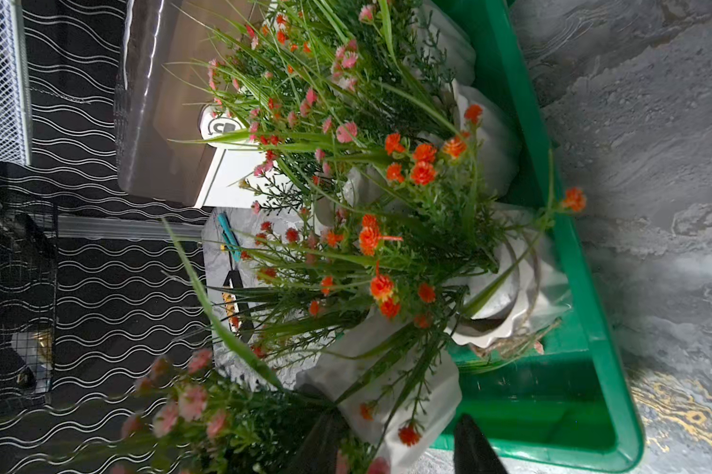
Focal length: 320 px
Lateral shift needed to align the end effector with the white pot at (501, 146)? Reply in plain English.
0.073 meters right to line up with the white pot at (501, 146).
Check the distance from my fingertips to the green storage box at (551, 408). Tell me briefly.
About 0.187 meters straight-line.
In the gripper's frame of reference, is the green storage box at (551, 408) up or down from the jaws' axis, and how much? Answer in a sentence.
The up/down offset of the green storage box at (551, 408) from the tool axis, in gripper coordinates, is 0.111 meters down.
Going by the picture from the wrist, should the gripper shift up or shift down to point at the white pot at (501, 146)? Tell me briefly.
Direction: up.
